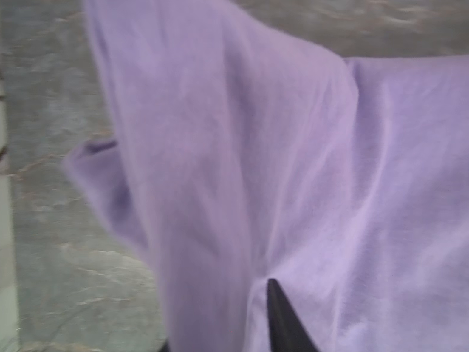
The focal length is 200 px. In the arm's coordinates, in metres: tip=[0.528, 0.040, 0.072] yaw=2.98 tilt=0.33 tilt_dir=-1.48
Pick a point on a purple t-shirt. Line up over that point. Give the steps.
Purple t-shirt: at (378, 155)
Where the gripper would land: (242, 233)
Offset right in the picture ≈ 0.080 m
Offset up in the picture ≈ 0.058 m
Picture right, in the arm's axes = (cos(yaw), sin(yaw)) = (cos(2.98), sin(2.98)) = (-0.987, 0.161)
Picture up, in the arm's axes = (-sin(yaw), cos(yaw)) = (-0.161, -0.987)
Move = offset right * picture right + offset up * picture up = 0.080 * (-0.987, 0.161) + 0.058 * (-0.161, -0.987) = (-0.088, -0.044) m
Target = tip + move = (0.528, 0.040) + (-0.088, -0.044) = (0.440, -0.004) m
Length of the move = sqrt((-0.088)^2 + (-0.044)^2) = 0.098 m
Lined up already (within 0.02 m)? 0.098 >= 0.02, so no
